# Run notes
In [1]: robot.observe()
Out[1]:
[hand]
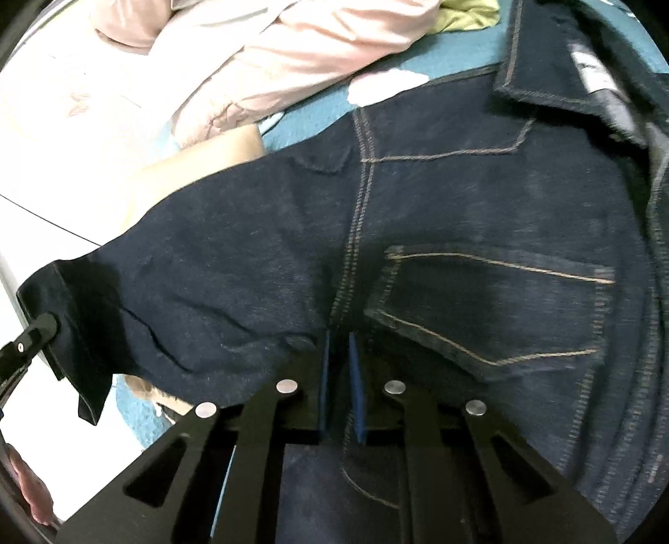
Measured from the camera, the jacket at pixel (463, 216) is 130mm away.
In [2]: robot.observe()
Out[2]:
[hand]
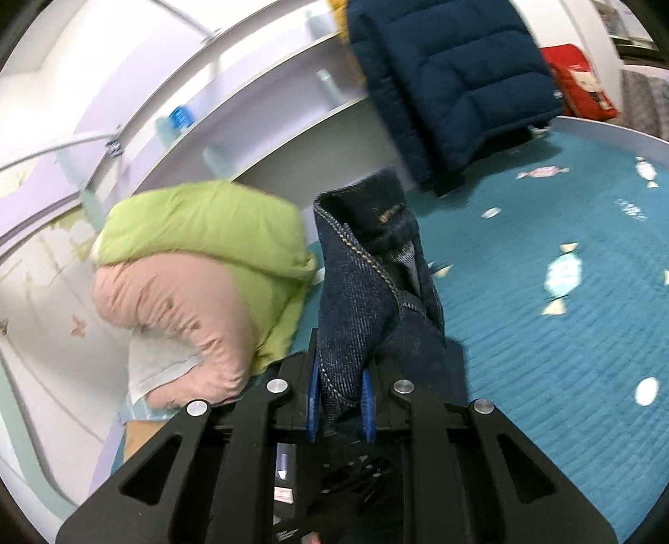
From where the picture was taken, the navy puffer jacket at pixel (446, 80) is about 431mm away.
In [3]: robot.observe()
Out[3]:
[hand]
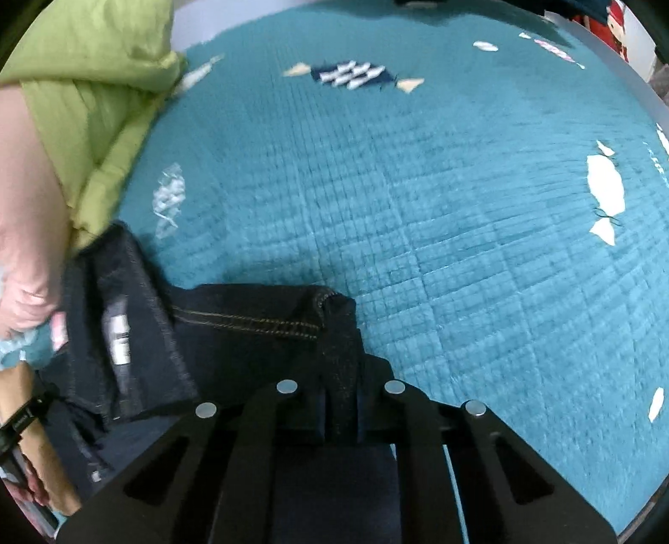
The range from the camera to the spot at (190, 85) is 326mm.
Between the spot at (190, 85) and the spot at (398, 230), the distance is 462mm.
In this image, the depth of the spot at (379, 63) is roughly 224mm.
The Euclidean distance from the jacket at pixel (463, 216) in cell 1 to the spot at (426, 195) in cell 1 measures 31mm.
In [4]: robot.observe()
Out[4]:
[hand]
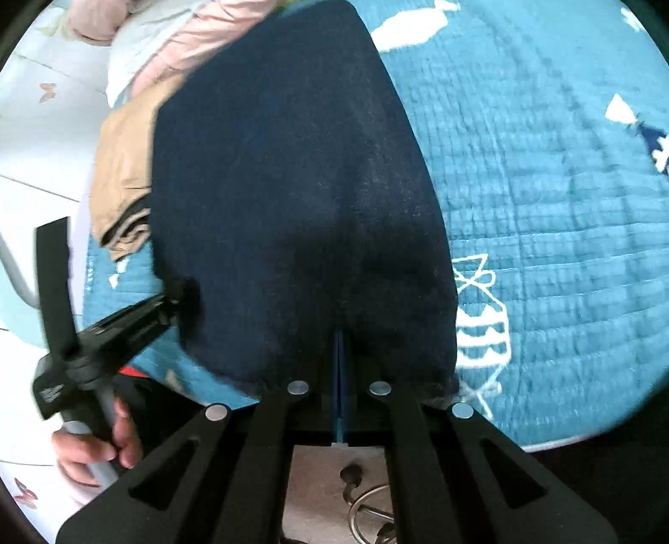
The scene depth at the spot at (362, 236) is 124mm.
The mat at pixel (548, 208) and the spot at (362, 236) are 96mm apart.
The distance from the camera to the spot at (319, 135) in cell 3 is 204mm.
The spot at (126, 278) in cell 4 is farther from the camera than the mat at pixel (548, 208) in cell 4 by 211mm.
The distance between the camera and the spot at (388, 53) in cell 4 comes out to 146mm.
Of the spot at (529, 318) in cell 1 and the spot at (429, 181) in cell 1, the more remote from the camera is the spot at (429, 181) in cell 1.
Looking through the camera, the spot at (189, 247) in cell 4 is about 177mm away.
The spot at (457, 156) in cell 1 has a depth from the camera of 143mm.
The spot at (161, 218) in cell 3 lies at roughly 209mm from the camera.
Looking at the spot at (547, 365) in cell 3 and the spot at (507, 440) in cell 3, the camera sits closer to the spot at (507, 440) in cell 3.
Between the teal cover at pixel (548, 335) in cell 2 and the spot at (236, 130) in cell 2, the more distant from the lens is the spot at (236, 130) in cell 2.
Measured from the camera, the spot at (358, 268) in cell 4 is 126mm away.
